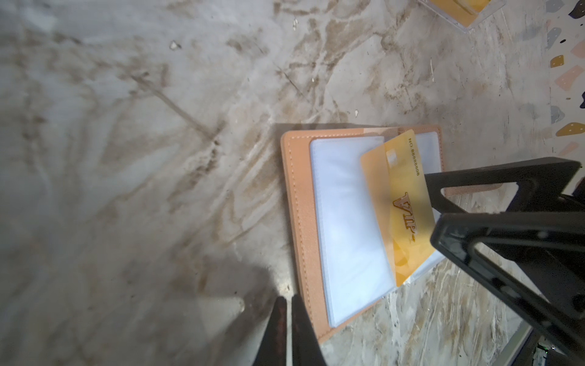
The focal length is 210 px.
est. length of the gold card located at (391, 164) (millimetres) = 79
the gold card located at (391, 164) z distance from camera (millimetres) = 130
